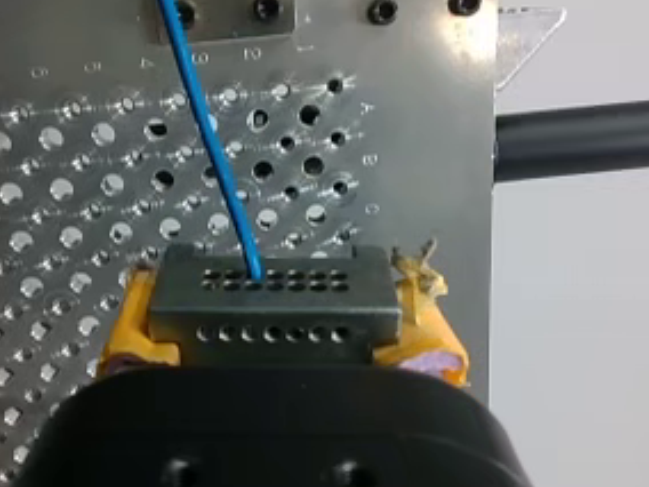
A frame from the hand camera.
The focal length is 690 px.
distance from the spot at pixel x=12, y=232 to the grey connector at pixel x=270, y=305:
21.0 centimeters
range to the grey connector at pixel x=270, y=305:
11.9 centimeters
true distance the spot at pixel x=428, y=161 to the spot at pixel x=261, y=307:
19.6 centimeters
